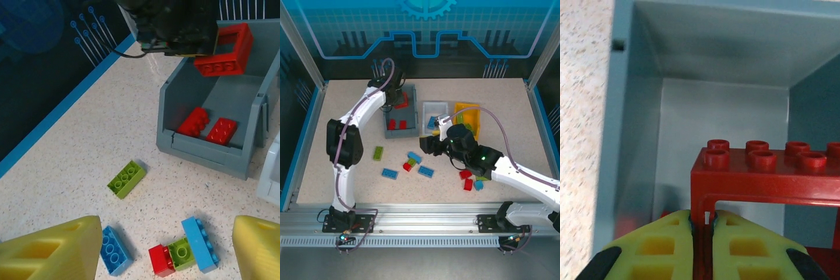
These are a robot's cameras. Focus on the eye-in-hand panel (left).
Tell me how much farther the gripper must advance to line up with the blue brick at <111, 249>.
16.1 cm.
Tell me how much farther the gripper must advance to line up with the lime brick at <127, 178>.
26.5 cm.
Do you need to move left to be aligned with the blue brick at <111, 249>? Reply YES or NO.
YES.
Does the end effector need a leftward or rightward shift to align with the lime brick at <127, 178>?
Left.
